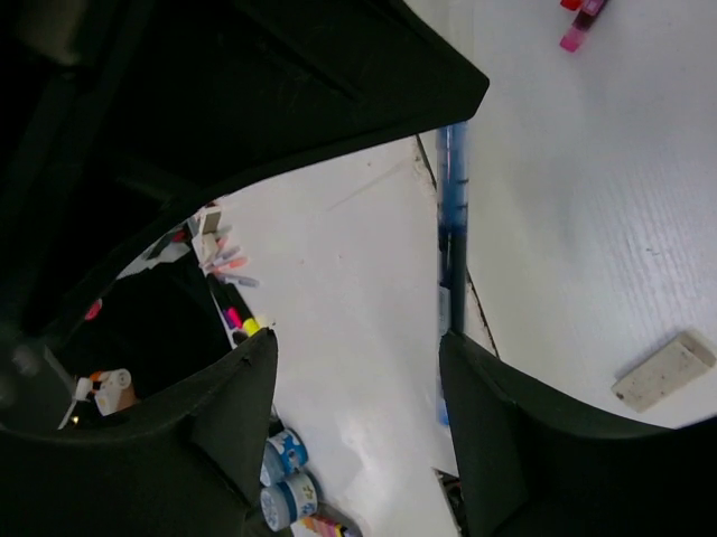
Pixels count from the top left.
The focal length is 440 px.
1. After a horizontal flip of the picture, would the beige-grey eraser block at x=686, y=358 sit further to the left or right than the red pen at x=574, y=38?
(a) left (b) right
a
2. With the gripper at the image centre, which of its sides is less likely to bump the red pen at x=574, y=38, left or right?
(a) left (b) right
a
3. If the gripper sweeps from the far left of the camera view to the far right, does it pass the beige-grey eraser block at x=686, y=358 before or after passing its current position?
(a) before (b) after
b
